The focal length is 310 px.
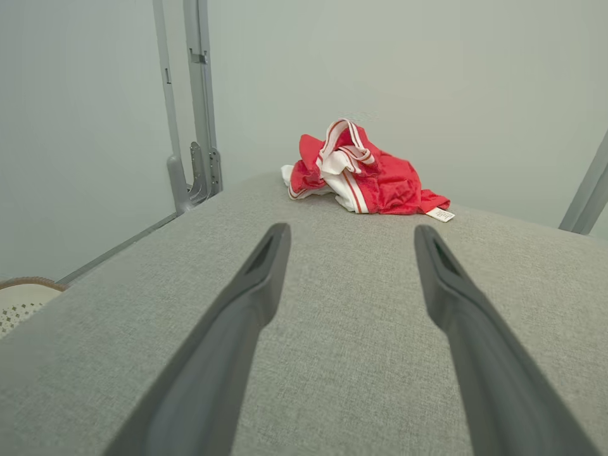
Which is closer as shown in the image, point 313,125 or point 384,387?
point 384,387

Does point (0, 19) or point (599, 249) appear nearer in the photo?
point (599, 249)

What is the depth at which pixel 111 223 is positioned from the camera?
0.755m

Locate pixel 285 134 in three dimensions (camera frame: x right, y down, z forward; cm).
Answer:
(-5.0, -25.9, 85.3)

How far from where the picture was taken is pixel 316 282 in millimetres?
296

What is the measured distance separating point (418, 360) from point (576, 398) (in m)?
0.113

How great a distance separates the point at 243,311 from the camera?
0.247ft

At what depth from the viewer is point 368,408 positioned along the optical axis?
20.3cm

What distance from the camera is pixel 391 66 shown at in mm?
667

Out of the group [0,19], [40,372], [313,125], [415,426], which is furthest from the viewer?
[313,125]

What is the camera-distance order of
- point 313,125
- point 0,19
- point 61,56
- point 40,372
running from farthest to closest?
point 313,125 → point 61,56 → point 0,19 → point 40,372

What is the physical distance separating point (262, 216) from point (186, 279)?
0.129 m

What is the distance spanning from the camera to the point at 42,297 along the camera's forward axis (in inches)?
23.72

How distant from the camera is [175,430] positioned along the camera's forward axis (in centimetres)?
5.4

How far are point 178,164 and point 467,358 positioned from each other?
0.918m

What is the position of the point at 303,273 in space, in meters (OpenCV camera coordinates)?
(0.000, 0.045, 0.307)

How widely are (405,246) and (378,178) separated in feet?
0.414

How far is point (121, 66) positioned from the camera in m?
0.665

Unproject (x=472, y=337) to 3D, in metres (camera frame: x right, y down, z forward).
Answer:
(0.038, 0.025, 0.067)

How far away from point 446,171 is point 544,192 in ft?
0.740

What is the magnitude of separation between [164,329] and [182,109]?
2.612 feet

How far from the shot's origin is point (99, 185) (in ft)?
2.302

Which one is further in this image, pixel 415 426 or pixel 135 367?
pixel 135 367
